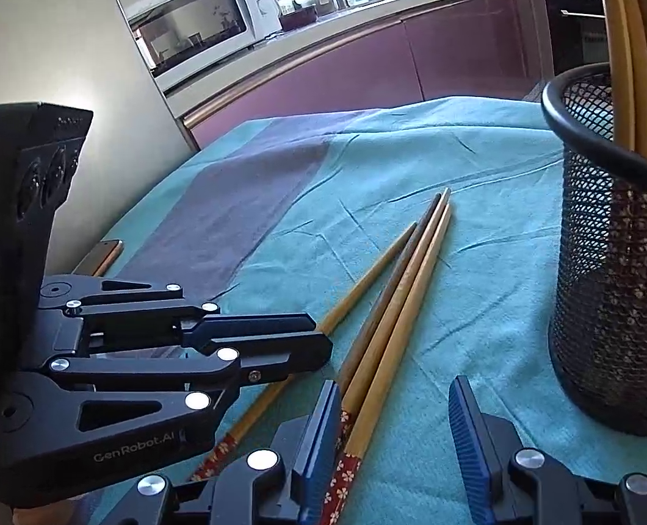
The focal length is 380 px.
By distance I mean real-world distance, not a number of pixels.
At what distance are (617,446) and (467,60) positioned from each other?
149.9 centimetres

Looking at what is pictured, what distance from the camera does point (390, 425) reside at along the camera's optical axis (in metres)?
0.125

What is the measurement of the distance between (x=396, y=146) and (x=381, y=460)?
0.220 meters

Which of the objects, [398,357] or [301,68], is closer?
[398,357]

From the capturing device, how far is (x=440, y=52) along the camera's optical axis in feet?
3.585

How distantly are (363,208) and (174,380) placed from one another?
0.526 feet

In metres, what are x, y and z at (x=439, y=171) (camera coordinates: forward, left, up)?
(0.230, -0.073, 0.060)

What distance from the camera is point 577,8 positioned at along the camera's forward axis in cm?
136.6

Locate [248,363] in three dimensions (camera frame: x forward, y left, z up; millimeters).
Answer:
(131, 28, -36)

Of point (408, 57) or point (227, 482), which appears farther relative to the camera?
point (408, 57)

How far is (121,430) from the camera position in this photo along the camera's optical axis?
0.262 ft

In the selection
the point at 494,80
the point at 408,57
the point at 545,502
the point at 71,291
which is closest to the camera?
the point at 545,502

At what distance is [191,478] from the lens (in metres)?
0.137

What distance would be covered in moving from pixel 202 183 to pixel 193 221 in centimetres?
6.8

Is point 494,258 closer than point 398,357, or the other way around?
point 398,357

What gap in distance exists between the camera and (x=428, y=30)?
3.342 ft

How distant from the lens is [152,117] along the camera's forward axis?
489 mm

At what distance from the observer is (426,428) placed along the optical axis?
0.390 feet

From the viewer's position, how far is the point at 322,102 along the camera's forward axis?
32.32 inches

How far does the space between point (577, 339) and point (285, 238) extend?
181 millimetres

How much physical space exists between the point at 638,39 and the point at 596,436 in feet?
0.434

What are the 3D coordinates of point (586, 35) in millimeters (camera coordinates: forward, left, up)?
(1443, -1387, 1368)

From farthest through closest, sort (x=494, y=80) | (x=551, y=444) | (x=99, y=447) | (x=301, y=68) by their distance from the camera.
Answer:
1. (x=494, y=80)
2. (x=301, y=68)
3. (x=551, y=444)
4. (x=99, y=447)
